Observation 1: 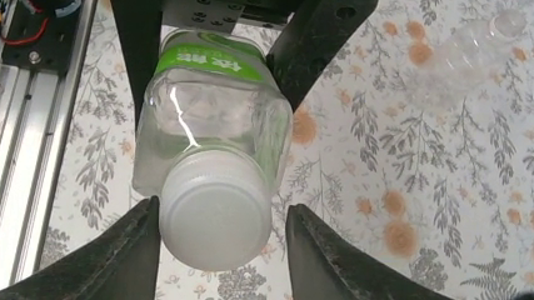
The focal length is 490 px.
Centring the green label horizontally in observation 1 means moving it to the right.
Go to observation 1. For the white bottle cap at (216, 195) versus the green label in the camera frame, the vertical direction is down.
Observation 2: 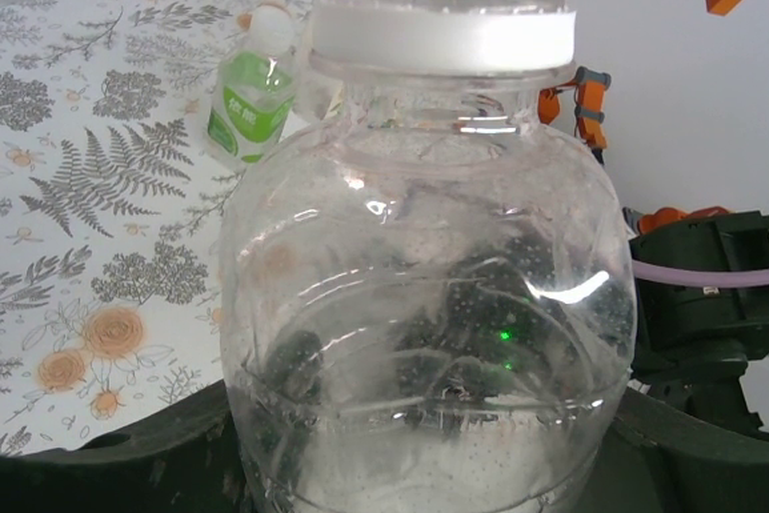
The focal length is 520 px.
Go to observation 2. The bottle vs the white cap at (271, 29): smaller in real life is the white cap.
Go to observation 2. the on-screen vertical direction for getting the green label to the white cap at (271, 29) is up
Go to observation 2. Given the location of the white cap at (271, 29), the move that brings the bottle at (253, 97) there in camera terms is 24 millimeters right, 39 millimeters up and 36 millimeters back.
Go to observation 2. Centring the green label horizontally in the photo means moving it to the right.
